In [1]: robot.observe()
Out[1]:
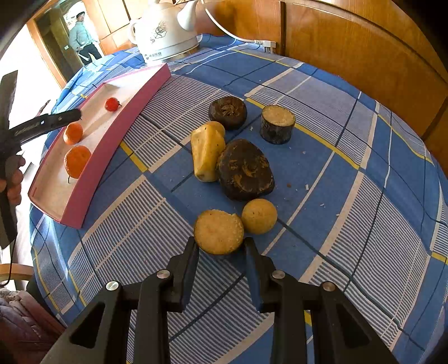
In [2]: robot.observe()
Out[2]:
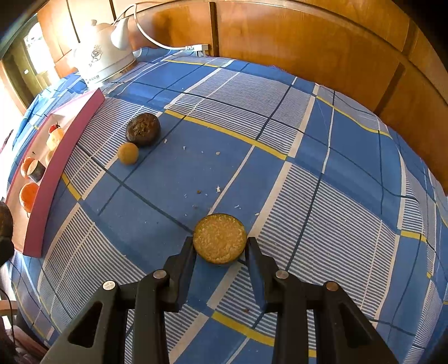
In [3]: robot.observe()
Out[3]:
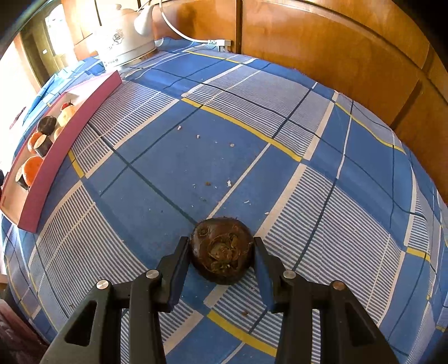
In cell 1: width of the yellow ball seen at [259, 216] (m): 0.026
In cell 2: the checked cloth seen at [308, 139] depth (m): 0.172
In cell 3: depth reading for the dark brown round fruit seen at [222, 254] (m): 0.098
